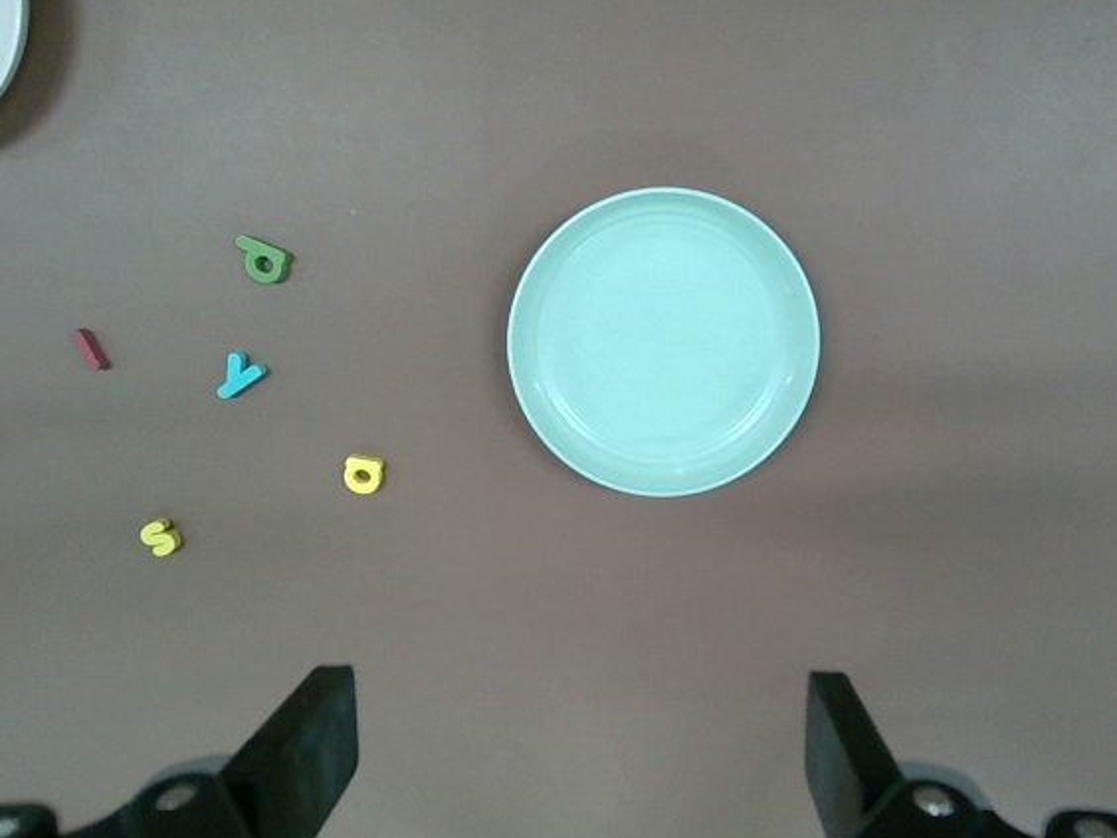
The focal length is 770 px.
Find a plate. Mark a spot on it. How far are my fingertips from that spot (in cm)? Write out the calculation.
Where the fingertips would meet: pixel (588, 688), depth ≈ 16.4 cm
Plate: pixel (662, 337), depth ≈ 50.7 cm
Ahead = object depth - fingertip depth = 50.7 - 16.4 = 34.3 cm
Right of the fingertips ≈ 2.6 cm
Down from the fingertips ≈ -10.7 cm
Straight-line distance = sqrt(ahead^2 + right^2 + down^2) = sqrt(34.3^2 + 2.6^2 + (-10.7)^2) = 36.0 cm
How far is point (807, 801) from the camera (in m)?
0.598
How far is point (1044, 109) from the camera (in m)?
0.480
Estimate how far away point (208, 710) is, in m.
0.578
